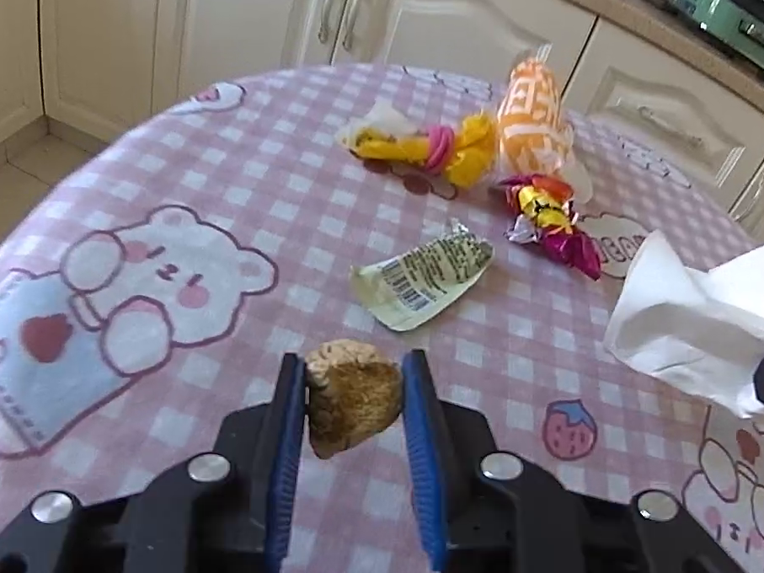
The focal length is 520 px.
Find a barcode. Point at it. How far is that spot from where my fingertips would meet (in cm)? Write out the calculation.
Where the fingertips would meet: pixel (349, 373), depth ≈ 13.1 cm
Barcode: pixel (399, 285), depth ≈ 22.6 cm
Ahead = object depth − fingertip depth = 22.6 − 13.1 = 9.5 cm
Right of the fingertips ≈ 2.2 cm
Down from the fingertips ≈ -1.4 cm
Straight-line distance = √(ahead² + right² + down²) = √(9.5² + 2.2² + (-1.4)²) = 9.9 cm
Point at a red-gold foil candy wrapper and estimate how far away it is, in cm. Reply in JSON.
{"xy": [548, 215], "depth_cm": 25.2}
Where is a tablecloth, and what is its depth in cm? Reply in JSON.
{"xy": [178, 434], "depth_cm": 15.3}
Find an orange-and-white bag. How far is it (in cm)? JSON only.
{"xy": [531, 114], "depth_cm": 31.6}
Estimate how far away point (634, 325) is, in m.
0.17
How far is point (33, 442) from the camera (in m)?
0.13
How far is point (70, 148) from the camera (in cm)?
131.3
